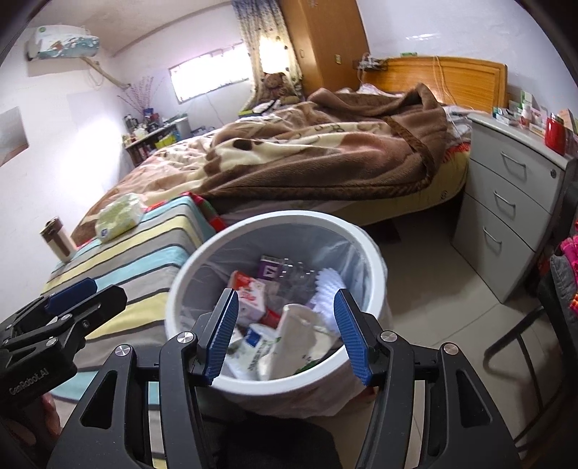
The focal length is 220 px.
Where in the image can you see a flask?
[58,239]

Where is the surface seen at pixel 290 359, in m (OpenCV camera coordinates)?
(0.006, 0.116, 0.193)

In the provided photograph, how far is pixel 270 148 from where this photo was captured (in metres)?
0.69

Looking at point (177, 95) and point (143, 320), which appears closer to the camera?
point (143, 320)

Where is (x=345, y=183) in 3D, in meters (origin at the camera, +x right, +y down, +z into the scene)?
(0.157, -0.141, 0.533)

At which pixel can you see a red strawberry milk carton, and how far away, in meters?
(249,295), 0.272 meters

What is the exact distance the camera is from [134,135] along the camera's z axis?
189.9cm

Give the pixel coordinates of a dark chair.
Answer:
[542, 318]

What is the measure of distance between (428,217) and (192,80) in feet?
8.95

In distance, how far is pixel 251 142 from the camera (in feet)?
2.37

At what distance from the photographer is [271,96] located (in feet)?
6.89

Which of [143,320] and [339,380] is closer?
[339,380]

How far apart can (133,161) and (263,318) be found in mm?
2647

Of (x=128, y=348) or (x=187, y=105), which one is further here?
(x=187, y=105)

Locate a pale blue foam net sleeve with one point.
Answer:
(327,288)

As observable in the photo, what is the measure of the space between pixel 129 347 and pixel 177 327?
15.2cm

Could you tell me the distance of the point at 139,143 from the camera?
6.509 feet

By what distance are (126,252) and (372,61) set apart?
1912 millimetres

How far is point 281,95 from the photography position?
2.09 metres

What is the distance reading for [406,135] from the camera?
0.56m

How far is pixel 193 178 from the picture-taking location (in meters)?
0.71

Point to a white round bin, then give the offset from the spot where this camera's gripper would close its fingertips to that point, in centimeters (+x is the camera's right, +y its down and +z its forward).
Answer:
(274, 216), offset (-1.4, -6.9, 17.8)
